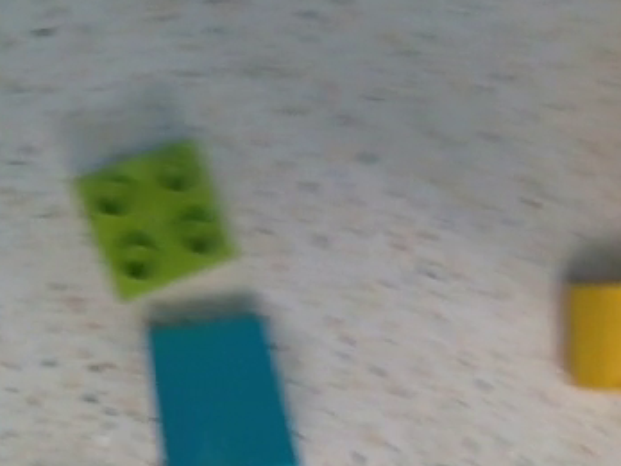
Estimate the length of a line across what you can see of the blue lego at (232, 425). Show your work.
Physical size ≈ 2.9 cm
Opposite edges: (164, 439), (287, 414)
Size in the image = √((287 - 164)² + (439 - 414)²) = 126 px
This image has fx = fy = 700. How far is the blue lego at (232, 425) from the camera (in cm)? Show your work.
Depth = focal length × physical size / size in the image = 700 × 2.9 / 126 = 16.1 cm
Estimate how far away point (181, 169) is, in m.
0.168
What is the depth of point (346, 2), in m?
0.195
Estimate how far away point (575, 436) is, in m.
0.222
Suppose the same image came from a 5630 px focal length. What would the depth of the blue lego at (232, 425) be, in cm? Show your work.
Depth = focal length × physical size / size in the image = 5630 × 2.9 / 126 = 129.6 cm
